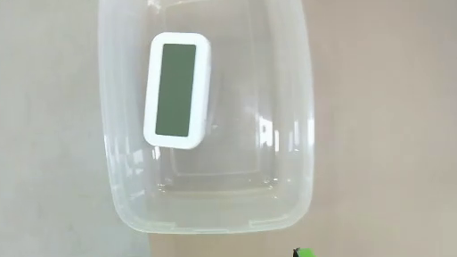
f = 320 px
The estimated depth of the white casing seen at 200,88 from the camera is 36.2 cm.
The estimated width of the white casing seen at 200,88 is 7.3 cm.
The longest visible dimension of the white casing seen at 200,88 is 13.6 cm.
